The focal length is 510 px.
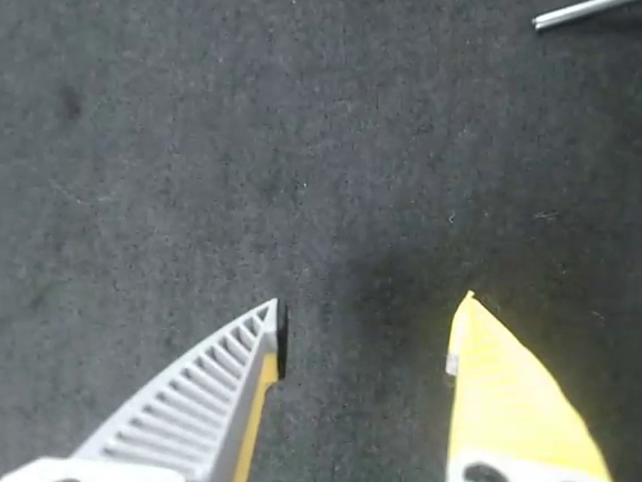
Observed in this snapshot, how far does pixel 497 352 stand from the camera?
10.5cm

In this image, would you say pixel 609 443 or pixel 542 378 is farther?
pixel 609 443

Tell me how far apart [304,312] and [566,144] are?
9.2 cm

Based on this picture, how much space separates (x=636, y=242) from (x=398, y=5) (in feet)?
0.325

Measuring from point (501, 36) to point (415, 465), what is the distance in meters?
0.130

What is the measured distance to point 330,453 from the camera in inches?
6.06

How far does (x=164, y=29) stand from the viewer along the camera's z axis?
157 mm

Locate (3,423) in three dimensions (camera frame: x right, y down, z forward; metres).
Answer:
(-0.101, 0.058, 0.160)

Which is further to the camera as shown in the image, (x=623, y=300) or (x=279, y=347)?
(x=623, y=300)

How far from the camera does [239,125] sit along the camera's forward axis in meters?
0.156

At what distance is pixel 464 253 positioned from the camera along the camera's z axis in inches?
6.00

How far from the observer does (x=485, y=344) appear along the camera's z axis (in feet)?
0.355

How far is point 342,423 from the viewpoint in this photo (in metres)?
0.154

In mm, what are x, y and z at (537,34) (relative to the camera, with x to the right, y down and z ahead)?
(64, -61, 152)

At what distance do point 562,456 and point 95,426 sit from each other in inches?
5.39

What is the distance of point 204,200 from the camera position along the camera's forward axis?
15.6 cm

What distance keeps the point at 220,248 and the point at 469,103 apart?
0.087m

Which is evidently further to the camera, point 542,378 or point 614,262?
point 614,262

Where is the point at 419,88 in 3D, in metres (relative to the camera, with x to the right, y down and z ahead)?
(0.030, -0.046, 0.153)

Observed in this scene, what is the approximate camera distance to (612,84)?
151 millimetres

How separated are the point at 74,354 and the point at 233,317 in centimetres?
5.2
